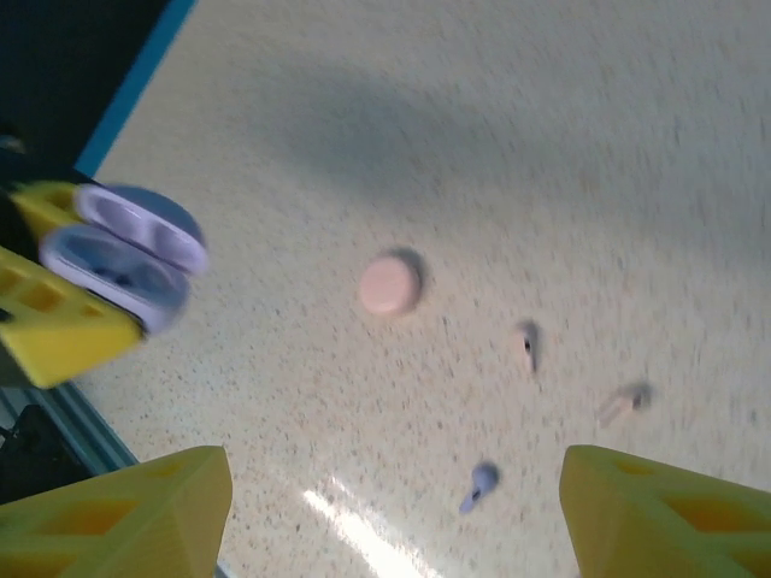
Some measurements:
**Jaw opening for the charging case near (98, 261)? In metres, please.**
0.021 metres

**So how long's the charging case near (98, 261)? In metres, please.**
0.050 metres

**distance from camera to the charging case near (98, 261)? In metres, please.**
0.165 metres

